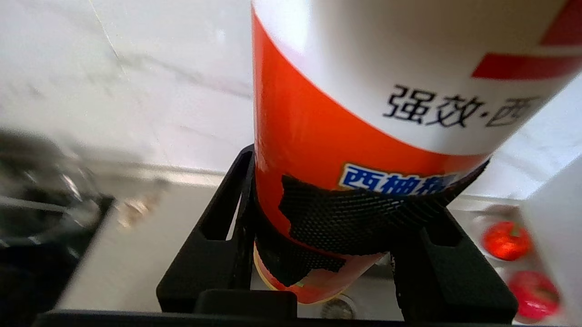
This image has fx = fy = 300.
Question: how far is the point at <539, 303> from the point at <133, 161> in real life
(in mm) Reply in plain English.
Answer: My estimate is 852 mm.

Question: What's the camera depth reading for the point at <40, 100>? (in mm) Reply in plain English.
Answer: It's roughly 537 mm from the lens.

Question: Work out how far the point at <52, 47> is from the point at <484, 279>. (in mm) Reply in plain English.
Answer: About 599 mm, straight-line.

Question: The point at <133, 161> — depth? (in mm) Reply in plain English.
Answer: Looks like 675 mm.

